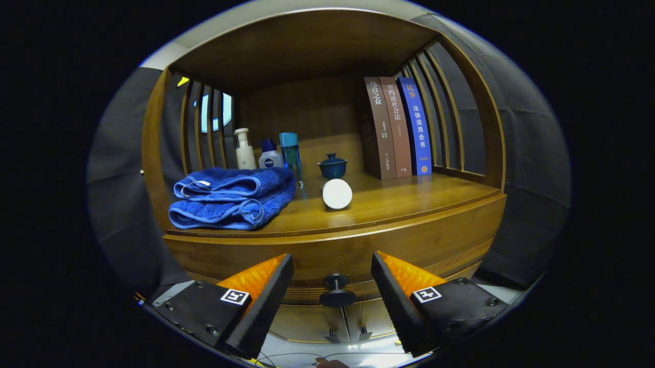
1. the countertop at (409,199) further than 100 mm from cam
yes
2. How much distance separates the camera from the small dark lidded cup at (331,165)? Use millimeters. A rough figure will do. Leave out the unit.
365
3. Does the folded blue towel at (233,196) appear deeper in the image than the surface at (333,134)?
no
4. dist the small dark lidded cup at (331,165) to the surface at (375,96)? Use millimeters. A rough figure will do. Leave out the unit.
200
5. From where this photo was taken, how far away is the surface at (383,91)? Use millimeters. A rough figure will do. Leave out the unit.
283
